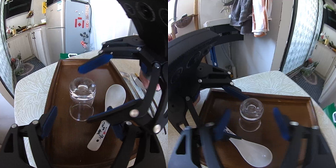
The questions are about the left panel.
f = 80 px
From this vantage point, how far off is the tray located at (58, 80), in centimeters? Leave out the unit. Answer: 19.2
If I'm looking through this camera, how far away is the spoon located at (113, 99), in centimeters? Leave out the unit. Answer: 14.1
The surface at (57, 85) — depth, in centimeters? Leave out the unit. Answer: 17.8
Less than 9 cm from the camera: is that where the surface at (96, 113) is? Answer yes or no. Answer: no
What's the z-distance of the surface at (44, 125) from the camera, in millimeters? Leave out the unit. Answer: 67
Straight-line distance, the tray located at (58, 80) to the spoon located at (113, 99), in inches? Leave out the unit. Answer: 5.3
